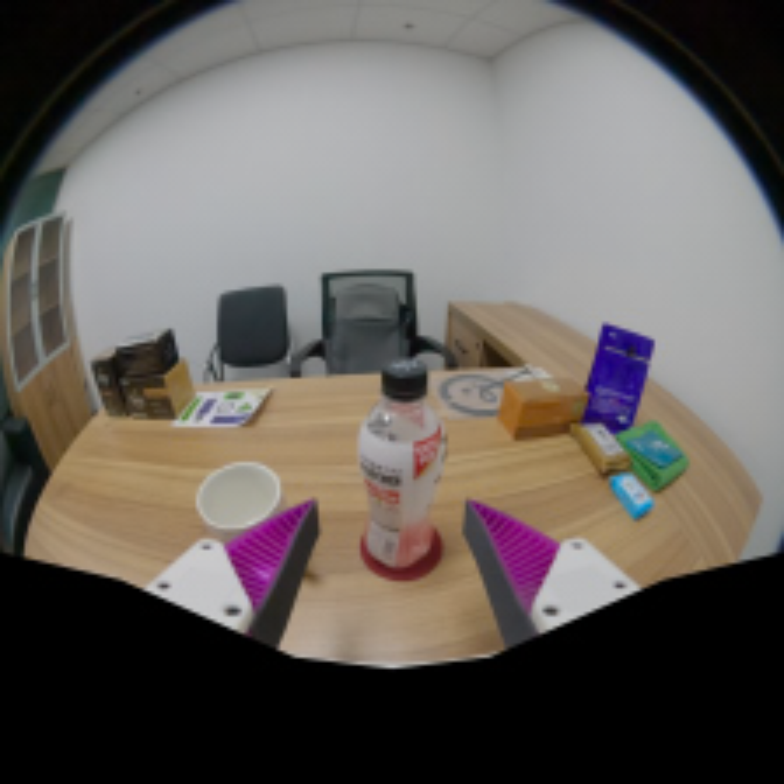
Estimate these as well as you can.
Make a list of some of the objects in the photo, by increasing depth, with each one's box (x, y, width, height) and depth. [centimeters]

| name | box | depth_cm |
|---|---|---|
| plastic drink bottle | [357, 360, 91, 218] | 20.1 |
| dark red coaster | [360, 528, 81, 53] | 28.5 |
| white cup | [196, 462, 88, 80] | 28.7 |
| blue small packet | [609, 472, 45, 46] | 32.5 |
| black cardboard box | [116, 329, 62, 49] | 43.8 |
| brown wooden box | [497, 378, 91, 60] | 44.8 |
| purple pouch | [581, 326, 73, 108] | 46.5 |
| black cardboard box | [119, 360, 77, 60] | 46.9 |
| white booklet | [175, 388, 98, 39] | 54.7 |
| white booklet | [434, 364, 116, 56] | 62.7 |
| black office chair | [290, 270, 168, 108] | 121.7 |
| black office chair | [203, 284, 87, 98] | 136.4 |

